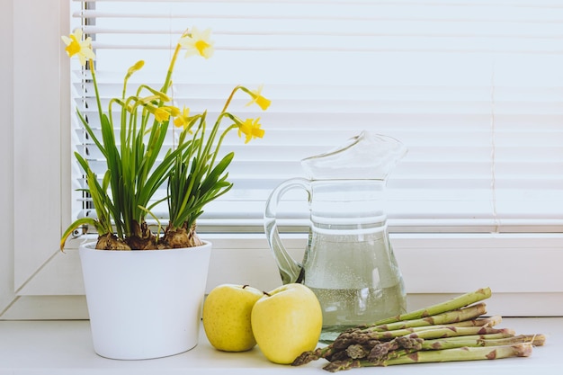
Q: Could you tell me how long the bundle of asparagus is in the real world, in millimeters? Digits only.
A: 249
Q: Could you tell me how long the glass pitcher is in the real world, in millimeters? Digits only.
A: 205
Q: Could you tell me how long the asparagus spear at column 391, row 334 is in the real world, in millimeters? Digits only.
A: 218
Q: I'd like to know the width of the white flower pot at column 145, row 299. Use millimeters. Digits only.
A: 118
Q: Edge to edge, how wide is the green apple at column 287, row 322, in millimeters? Digits only.
A: 71
Q: Kindly provide the distance between the glass pitcher at column 345, row 235 and the bundle of asparagus at column 427, row 338. Use millimeters. Digits only.
A: 141
